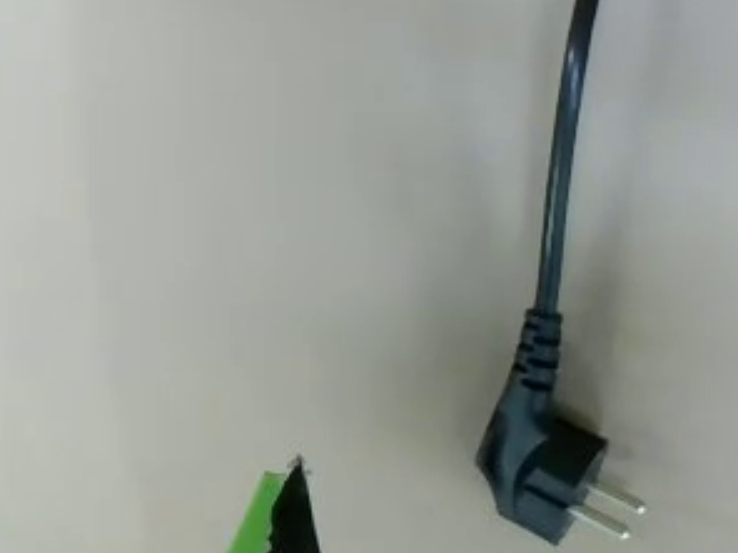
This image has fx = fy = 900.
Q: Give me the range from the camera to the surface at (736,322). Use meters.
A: 0.26 m.
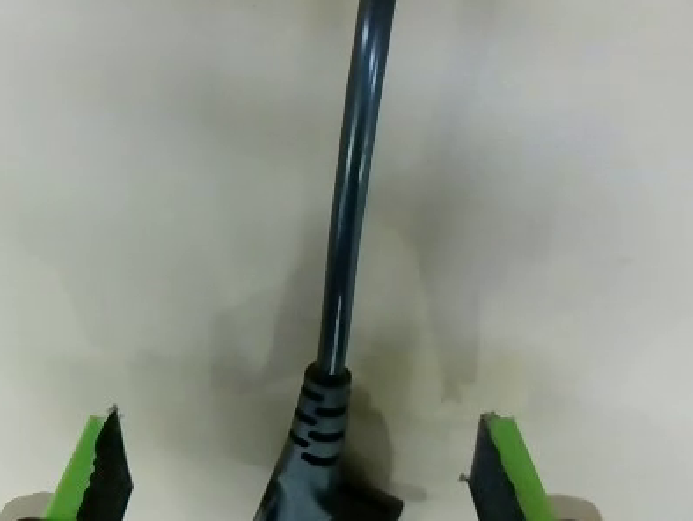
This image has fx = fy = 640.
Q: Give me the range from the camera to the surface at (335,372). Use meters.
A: 0.15 m.
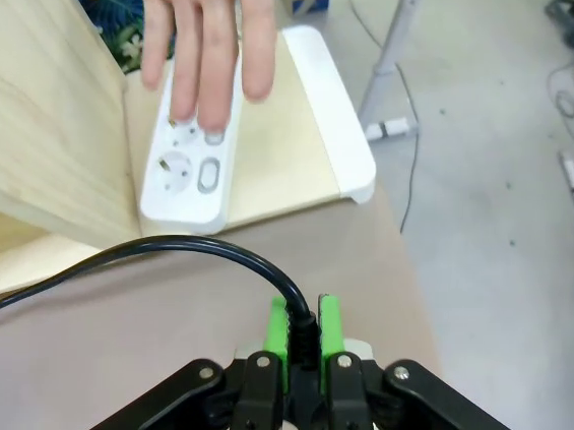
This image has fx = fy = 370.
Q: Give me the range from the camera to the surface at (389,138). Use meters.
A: 1.38 m.
